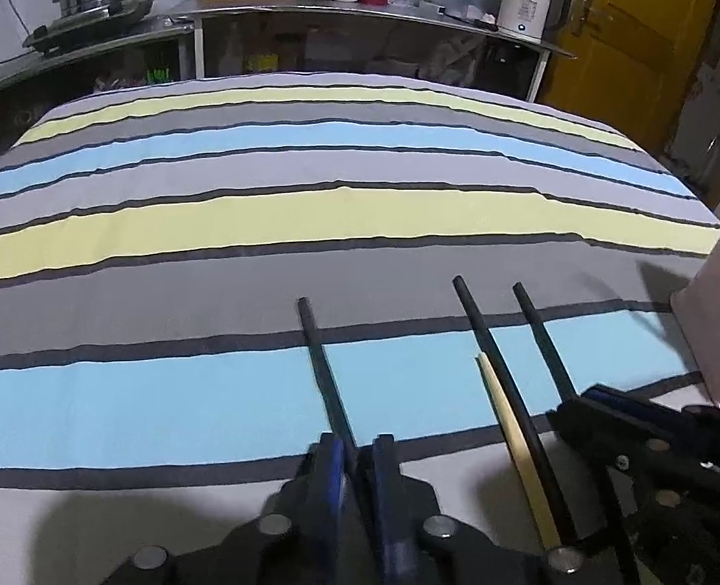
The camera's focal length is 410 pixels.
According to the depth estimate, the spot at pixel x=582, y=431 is 12 centimeters from the camera.
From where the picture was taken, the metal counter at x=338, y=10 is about 85 centimeters away.
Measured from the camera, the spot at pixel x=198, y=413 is 12 centimeters away.
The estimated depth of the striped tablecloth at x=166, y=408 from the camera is 12 centimeters.
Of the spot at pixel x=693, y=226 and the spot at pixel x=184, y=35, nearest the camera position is the spot at pixel x=693, y=226.
